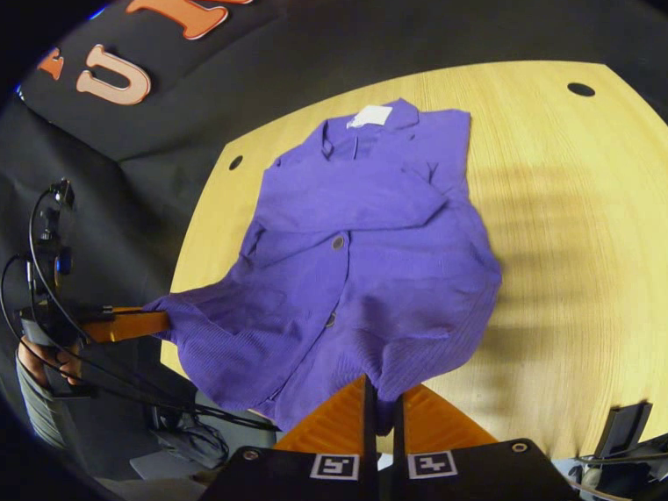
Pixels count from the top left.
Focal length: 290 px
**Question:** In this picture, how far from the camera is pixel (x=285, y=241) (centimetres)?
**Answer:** approx. 43.7 centimetres

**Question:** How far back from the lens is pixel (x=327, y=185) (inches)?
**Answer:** approx. 17.7 inches

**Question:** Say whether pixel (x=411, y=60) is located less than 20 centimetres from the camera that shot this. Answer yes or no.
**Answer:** no

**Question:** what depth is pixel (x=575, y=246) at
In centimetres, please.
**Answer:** approx. 22.8 centimetres

